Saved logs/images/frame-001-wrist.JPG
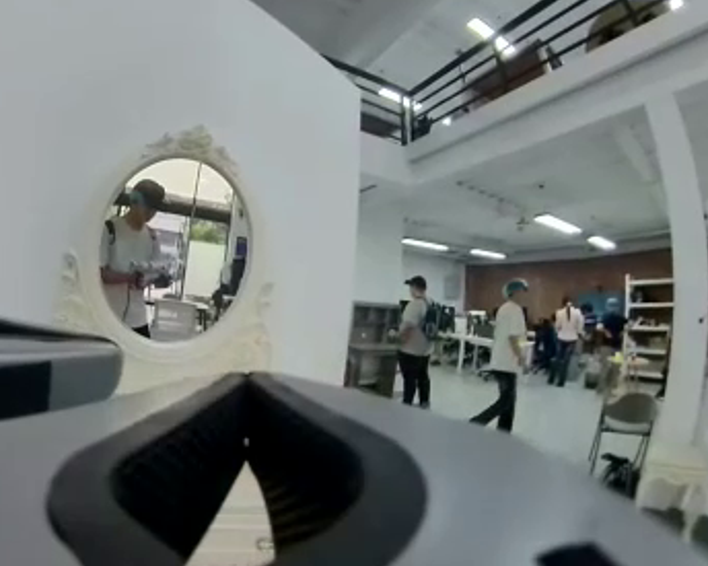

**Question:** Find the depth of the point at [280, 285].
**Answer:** ~986 millimetres

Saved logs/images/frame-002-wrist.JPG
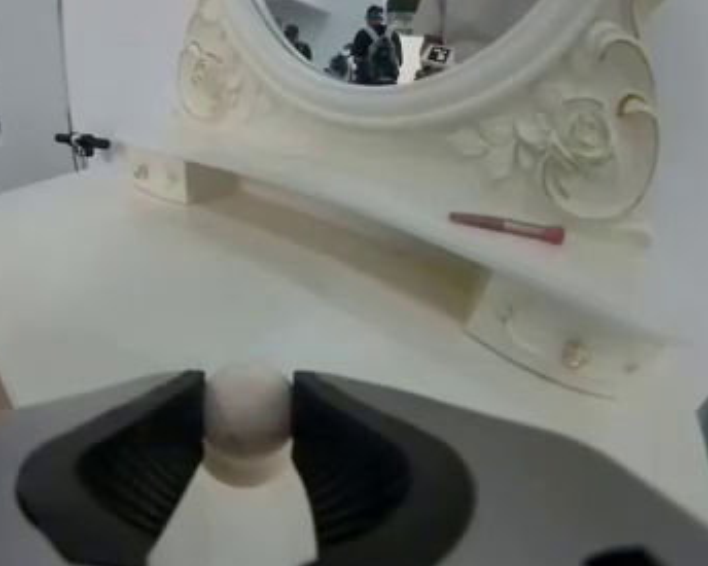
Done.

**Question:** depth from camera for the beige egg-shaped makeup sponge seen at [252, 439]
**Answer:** ~108 millimetres

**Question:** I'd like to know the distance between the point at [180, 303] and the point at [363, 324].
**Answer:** ~170 millimetres

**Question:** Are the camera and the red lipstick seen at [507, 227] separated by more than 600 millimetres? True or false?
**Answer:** false

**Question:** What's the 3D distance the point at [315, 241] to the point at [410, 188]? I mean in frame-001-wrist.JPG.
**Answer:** ~2720 millimetres

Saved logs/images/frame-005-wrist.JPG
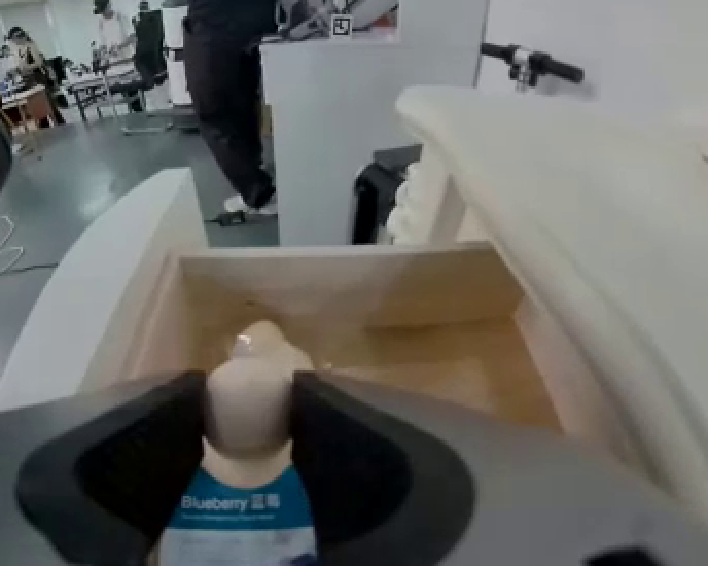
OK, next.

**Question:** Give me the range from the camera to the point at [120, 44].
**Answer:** ~1913 millimetres

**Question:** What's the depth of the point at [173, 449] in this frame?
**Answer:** ~80 millimetres

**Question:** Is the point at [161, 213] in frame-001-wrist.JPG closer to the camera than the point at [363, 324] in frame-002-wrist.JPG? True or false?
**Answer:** false

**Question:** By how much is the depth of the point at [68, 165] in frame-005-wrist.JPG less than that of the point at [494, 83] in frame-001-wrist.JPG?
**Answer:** 1194 millimetres

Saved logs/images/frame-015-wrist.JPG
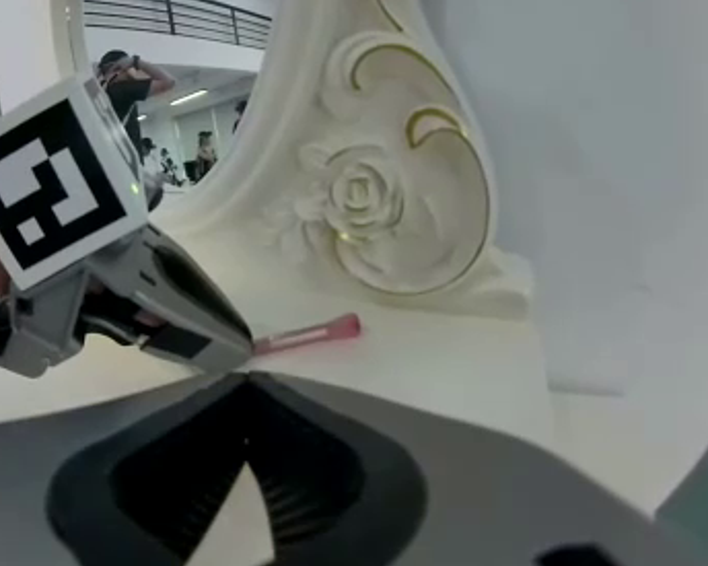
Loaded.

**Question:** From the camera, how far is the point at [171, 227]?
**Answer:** ~313 millimetres

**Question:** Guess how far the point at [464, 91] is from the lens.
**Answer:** ~177 millimetres

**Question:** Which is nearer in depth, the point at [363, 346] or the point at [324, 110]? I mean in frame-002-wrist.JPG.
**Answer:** the point at [363, 346]

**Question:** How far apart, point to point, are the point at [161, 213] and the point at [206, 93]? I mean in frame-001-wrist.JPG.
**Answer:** ~428 millimetres

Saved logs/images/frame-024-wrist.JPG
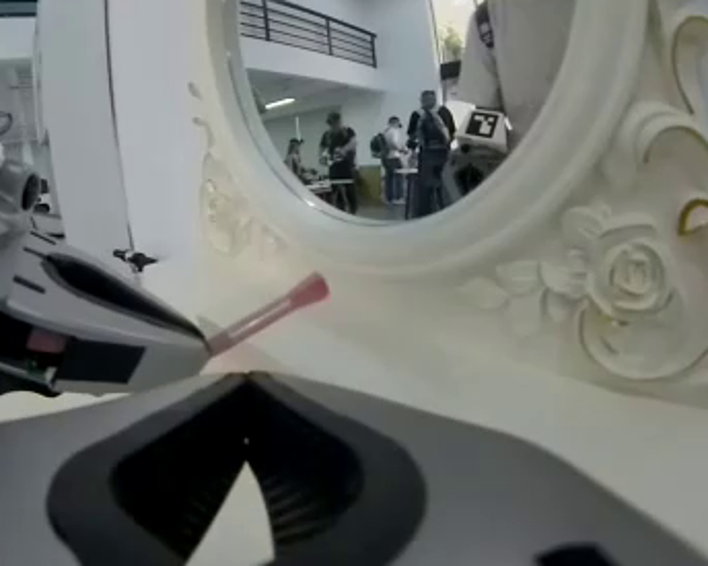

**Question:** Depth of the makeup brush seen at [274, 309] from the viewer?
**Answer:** ~176 millimetres

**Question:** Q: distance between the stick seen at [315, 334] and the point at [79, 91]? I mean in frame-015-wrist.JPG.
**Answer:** ~202 millimetres

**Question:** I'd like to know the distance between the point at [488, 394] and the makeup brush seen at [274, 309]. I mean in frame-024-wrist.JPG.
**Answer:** ~182 millimetres

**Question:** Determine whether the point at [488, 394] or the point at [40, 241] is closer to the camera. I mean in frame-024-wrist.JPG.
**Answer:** the point at [40, 241]

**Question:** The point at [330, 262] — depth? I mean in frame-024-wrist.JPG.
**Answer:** ~361 millimetres

